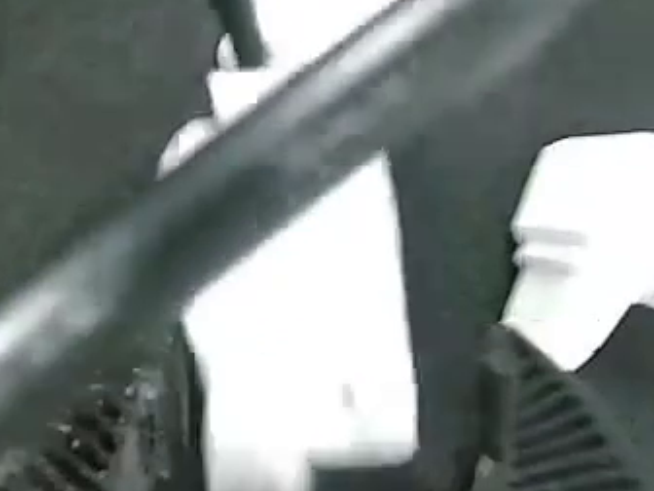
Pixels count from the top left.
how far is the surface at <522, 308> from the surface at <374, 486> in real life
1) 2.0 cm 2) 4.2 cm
2)
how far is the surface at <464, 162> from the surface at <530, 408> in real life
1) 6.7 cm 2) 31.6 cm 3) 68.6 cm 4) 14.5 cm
1)
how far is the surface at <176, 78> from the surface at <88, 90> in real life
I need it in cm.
1.5 cm.
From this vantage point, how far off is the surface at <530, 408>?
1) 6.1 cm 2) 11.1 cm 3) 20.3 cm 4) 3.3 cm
2)
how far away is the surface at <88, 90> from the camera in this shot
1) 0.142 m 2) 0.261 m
1)
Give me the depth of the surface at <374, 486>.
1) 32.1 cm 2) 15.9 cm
2)
